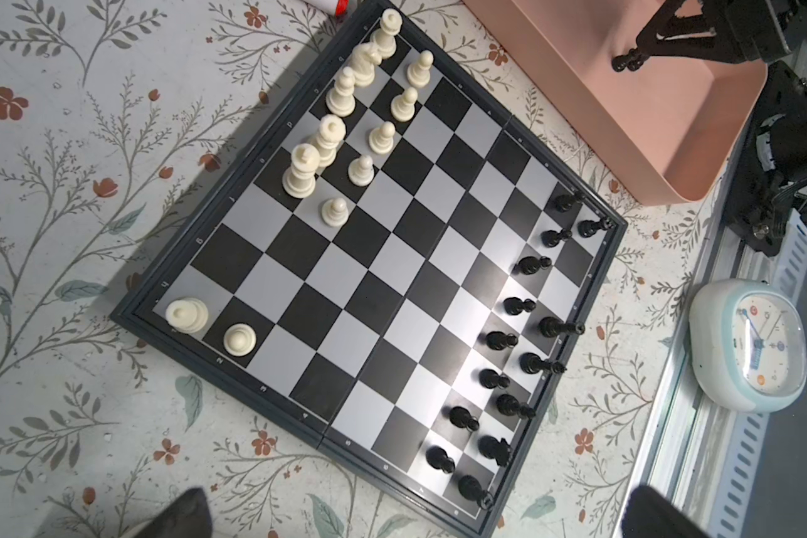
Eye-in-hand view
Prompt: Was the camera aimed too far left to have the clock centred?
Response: Yes.

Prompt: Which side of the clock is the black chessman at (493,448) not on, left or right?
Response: Right.

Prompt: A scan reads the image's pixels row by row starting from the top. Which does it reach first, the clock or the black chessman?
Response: The clock.

